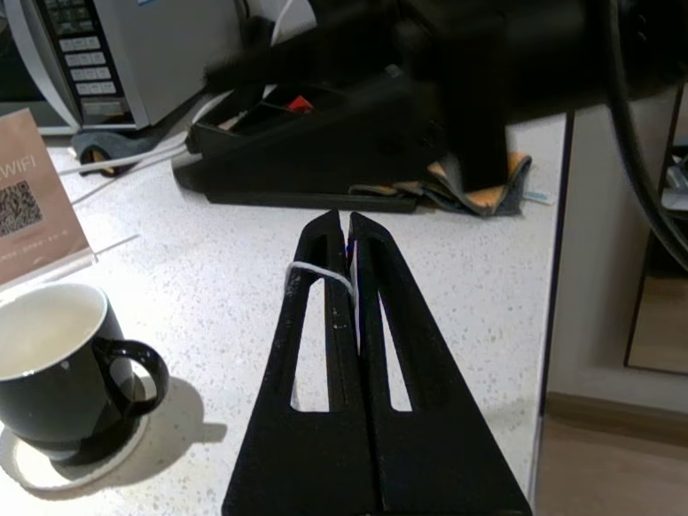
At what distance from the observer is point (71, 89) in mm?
765

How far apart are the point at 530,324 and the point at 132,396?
28.5cm

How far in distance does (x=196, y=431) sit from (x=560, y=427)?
1.087 m

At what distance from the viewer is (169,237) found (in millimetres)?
591

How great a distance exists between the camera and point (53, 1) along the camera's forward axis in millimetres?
694

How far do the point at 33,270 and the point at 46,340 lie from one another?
232mm

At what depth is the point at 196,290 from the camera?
0.514 meters

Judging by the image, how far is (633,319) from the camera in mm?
1131

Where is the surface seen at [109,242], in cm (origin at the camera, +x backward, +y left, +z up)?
(-60.0, 25.0, 1.7)

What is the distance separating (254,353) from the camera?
441 millimetres

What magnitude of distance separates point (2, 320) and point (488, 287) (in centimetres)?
35.3

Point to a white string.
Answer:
[336,277]

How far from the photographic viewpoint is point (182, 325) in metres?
0.478

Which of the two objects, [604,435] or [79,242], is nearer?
[79,242]

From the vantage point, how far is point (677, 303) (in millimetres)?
1535

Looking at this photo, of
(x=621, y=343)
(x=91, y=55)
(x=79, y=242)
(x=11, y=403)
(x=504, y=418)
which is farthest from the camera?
(x=621, y=343)

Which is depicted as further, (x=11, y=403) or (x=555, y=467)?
(x=555, y=467)

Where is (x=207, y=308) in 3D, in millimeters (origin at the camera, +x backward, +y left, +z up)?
(-491, 118, -43)

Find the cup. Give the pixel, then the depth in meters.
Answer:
(43, 371), 0.311 meters
